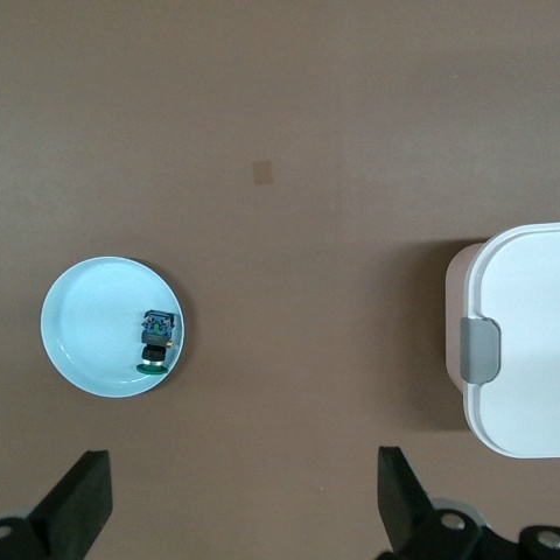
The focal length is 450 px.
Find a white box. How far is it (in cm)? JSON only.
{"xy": [552, 338], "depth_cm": 43.3}
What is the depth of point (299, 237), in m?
0.577
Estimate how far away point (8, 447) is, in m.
0.619
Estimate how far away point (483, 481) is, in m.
0.616
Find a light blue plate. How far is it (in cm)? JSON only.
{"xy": [90, 321], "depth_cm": 59.3}
